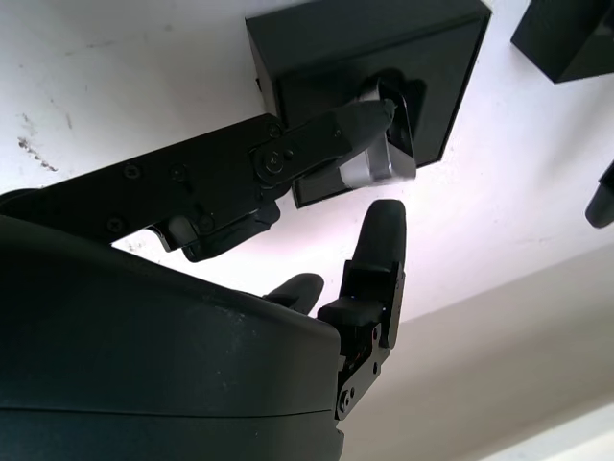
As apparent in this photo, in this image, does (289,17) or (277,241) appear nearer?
(289,17)

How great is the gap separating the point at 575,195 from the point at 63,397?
508 millimetres

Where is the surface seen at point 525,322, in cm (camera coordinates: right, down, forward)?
(44.9, 19.4, 80.0)

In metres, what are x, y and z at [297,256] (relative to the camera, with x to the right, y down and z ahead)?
(-0.015, 0.022, 0.328)

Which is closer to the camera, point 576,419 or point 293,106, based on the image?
point 293,106

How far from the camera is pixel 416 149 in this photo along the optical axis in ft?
0.635

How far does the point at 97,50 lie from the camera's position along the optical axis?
147 mm

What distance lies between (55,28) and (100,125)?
4.4 cm

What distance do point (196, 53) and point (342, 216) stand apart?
169 millimetres

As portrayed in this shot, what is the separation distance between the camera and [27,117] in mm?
159

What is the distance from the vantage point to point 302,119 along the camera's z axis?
153 mm

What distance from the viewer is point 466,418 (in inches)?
28.78

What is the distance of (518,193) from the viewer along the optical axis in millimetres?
374

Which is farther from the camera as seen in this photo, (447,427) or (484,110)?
(447,427)

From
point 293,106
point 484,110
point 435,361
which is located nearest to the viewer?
point 293,106

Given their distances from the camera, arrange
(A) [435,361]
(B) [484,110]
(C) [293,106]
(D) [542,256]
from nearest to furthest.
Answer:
1. (C) [293,106]
2. (B) [484,110]
3. (D) [542,256]
4. (A) [435,361]

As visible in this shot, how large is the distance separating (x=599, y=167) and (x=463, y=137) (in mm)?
223

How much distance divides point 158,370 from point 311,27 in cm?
13.7

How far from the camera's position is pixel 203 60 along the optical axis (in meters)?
0.164

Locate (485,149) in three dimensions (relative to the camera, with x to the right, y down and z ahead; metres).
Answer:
(0.132, -0.063, 0.290)

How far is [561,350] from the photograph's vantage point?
2.528 feet

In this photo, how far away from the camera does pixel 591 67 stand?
7.44 inches

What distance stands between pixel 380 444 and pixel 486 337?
1.005 feet
